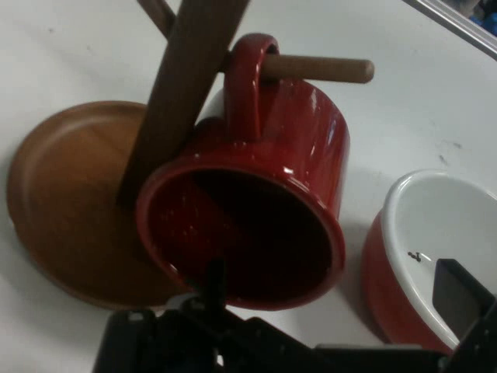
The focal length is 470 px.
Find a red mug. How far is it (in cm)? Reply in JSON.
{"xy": [249, 196], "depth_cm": 28.9}
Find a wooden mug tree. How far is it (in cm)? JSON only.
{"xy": [66, 183], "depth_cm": 29.2}
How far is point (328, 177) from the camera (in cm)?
21.3
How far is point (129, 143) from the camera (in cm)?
32.8
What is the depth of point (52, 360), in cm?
24.4
